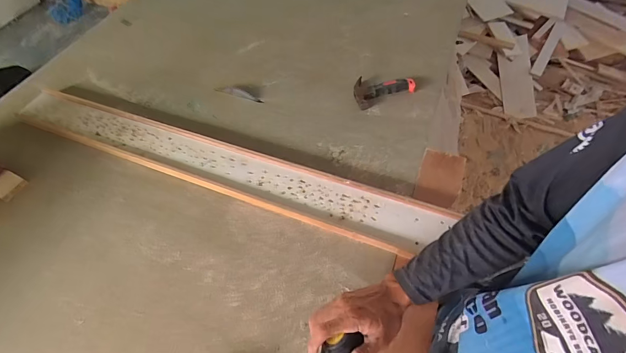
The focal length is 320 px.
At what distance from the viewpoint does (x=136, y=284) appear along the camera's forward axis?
618 millimetres

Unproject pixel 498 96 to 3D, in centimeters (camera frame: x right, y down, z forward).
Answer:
(95.4, -40.9, 165.4)

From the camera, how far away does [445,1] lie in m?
1.124

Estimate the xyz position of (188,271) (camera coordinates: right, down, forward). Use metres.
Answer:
(-0.242, 0.184, 0.628)

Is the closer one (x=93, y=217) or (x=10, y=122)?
(x=93, y=217)

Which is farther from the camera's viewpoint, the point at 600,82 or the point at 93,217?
the point at 600,82

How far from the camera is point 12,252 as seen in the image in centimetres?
64.6

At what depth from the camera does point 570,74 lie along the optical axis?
165.5 centimetres

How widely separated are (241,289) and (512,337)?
0.434 meters

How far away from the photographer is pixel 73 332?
57.0 centimetres

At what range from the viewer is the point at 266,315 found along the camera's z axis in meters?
0.572

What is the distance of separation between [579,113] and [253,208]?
5.840 ft

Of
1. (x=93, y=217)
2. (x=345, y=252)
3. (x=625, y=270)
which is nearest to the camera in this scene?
(x=625, y=270)

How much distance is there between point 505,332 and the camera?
13.37 inches

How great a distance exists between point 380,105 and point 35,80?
1081 millimetres

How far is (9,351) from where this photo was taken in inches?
21.65

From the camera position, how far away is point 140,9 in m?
1.120

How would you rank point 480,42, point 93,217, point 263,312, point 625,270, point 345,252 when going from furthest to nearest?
point 480,42
point 93,217
point 345,252
point 263,312
point 625,270

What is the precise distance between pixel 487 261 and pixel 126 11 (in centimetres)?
131.6

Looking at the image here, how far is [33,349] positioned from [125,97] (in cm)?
64.4

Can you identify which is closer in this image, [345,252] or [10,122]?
[345,252]

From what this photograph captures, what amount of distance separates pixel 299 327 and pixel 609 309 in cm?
43.4

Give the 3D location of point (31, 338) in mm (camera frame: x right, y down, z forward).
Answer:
(-491, 282, 563)
